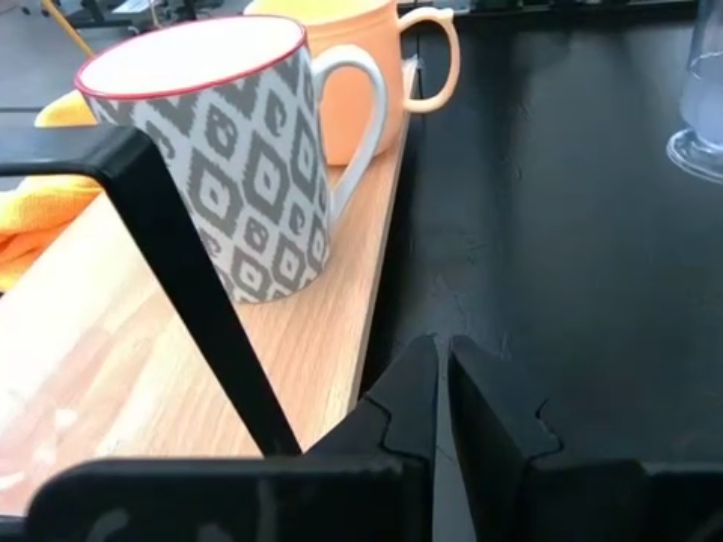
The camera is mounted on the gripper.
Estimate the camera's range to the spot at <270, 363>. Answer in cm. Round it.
It's roughly 20 cm from the lens.

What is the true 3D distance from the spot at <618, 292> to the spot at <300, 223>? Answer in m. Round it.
It's about 0.16 m.

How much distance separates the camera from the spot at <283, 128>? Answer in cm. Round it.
Looks like 17 cm.

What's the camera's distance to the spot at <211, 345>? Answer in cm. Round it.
Estimated at 9 cm.

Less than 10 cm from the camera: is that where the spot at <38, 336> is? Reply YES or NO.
NO

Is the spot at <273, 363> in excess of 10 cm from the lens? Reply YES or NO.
YES

